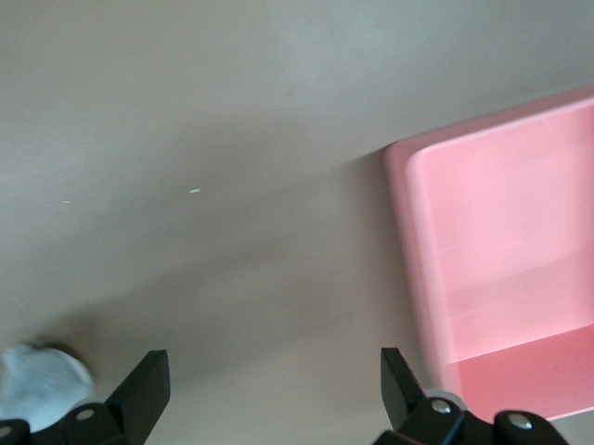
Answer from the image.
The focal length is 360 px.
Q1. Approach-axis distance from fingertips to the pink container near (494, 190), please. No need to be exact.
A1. Around 9 in to go.

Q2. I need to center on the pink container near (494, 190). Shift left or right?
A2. Easy: right.

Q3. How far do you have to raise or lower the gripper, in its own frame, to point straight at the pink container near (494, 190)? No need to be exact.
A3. Move the gripper 3 in up.

